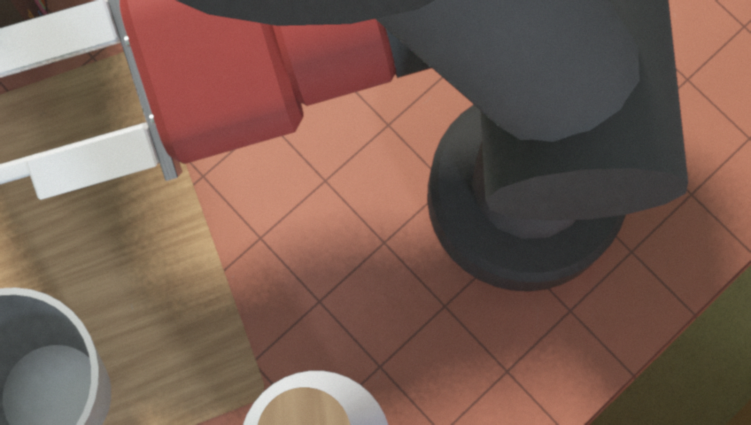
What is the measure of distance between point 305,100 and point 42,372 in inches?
8.49

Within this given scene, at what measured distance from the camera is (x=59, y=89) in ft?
2.051

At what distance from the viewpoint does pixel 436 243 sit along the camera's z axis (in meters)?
0.607

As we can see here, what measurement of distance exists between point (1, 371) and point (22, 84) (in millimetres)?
161

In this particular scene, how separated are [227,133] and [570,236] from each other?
193 mm

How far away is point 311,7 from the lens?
0.264 m

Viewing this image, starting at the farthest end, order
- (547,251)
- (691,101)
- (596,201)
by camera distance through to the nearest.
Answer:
1. (691,101)
2. (547,251)
3. (596,201)

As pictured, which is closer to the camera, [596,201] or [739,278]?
[596,201]

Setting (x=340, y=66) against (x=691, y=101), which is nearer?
(x=340, y=66)

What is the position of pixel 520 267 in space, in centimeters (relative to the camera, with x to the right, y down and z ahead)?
(7.3, 2.8, 56.9)

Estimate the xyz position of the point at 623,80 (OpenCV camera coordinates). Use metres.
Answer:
(0.088, -0.047, 0.403)

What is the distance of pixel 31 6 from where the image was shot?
0.595 meters

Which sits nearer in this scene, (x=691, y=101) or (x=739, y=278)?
(x=691, y=101)

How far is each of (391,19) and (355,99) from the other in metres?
0.318

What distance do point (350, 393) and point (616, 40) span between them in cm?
16.5

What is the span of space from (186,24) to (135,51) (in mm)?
25

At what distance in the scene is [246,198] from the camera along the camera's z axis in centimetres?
61.2

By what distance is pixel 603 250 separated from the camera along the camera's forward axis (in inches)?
22.62

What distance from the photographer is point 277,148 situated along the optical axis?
619 mm

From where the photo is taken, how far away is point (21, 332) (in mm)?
560

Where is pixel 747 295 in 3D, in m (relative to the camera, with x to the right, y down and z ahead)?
(0.475, 0.106, 1.444)

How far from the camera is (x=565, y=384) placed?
590 mm

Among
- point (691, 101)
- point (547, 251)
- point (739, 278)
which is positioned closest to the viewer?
point (547, 251)
